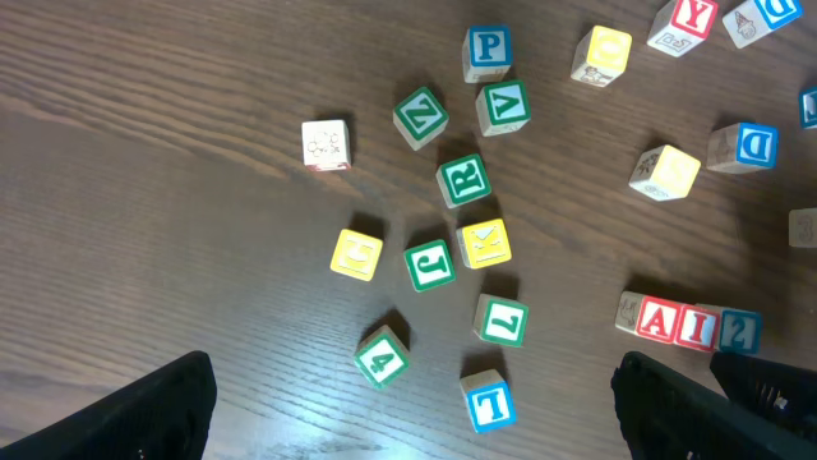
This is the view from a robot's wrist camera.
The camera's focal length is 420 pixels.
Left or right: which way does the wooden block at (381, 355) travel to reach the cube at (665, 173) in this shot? right
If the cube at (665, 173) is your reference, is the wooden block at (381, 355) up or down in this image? down
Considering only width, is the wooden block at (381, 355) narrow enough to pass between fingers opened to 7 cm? Yes.
